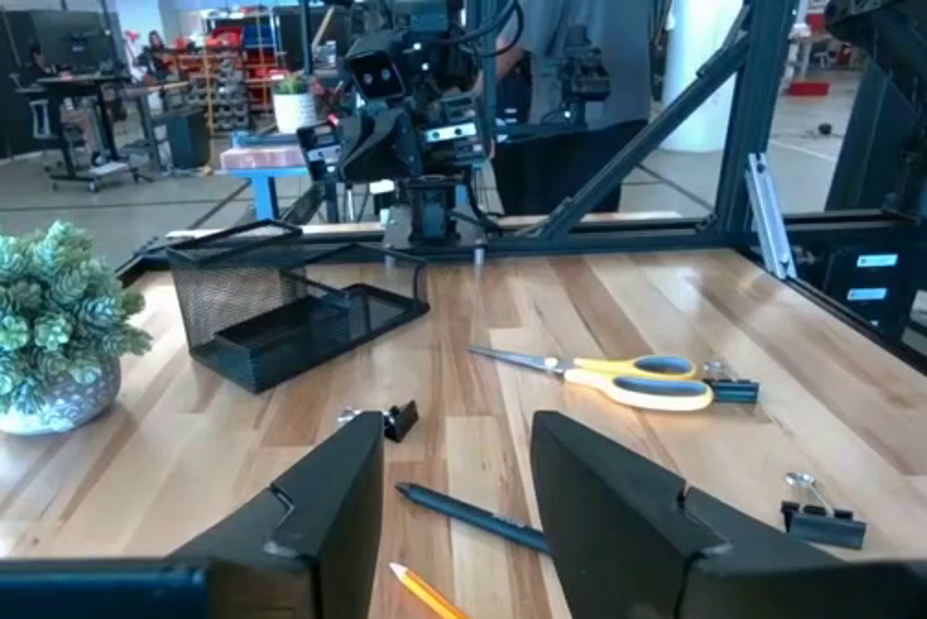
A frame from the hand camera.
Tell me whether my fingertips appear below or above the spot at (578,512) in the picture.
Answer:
above
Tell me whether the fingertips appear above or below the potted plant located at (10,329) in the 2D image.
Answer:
below
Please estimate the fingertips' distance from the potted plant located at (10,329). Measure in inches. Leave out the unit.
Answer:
13.8
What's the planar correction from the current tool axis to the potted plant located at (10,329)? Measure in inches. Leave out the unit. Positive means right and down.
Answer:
-9.9, 2.4
